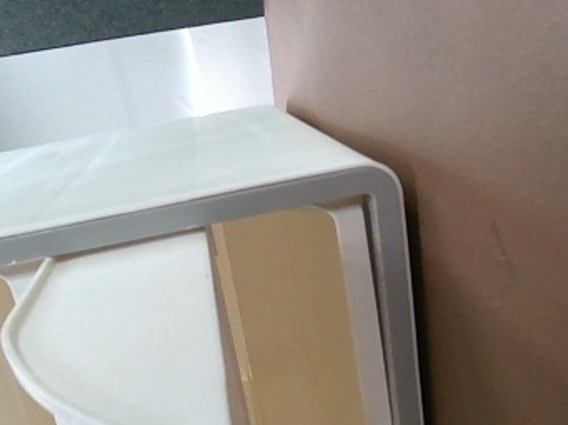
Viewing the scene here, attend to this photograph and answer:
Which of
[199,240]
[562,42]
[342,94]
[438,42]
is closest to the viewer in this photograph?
[562,42]

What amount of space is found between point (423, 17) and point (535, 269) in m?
0.099

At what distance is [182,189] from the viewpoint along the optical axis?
26.4 cm

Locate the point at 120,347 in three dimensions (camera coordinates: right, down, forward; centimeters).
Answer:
(-4.2, 3.5, 16.6)

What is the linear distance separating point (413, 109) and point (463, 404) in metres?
0.115

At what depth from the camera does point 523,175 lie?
0.547 feet

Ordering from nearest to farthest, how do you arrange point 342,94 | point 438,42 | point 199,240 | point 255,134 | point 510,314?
point 510,314 < point 438,42 < point 199,240 < point 342,94 < point 255,134

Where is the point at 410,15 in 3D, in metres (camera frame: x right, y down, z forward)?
(0.045, -0.070, 0.235)

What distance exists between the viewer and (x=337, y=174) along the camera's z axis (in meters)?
0.256

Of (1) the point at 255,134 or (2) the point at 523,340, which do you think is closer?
(2) the point at 523,340

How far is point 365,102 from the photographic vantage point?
32.1 centimetres

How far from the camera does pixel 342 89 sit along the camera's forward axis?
1.205 feet

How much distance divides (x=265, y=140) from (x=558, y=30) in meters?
0.233

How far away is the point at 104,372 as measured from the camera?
0.502ft

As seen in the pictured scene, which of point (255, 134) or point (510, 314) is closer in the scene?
point (510, 314)

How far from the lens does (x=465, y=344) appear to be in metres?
0.231

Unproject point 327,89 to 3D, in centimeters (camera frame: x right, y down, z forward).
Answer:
(2.7, -7.6, 40.4)

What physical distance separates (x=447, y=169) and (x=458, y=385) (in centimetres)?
8.6

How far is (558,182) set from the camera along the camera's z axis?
0.149 m

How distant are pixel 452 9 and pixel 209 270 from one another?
0.111m

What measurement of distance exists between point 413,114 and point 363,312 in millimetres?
88

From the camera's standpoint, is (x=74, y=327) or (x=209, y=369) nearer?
(x=209, y=369)

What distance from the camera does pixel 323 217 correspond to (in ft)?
0.946
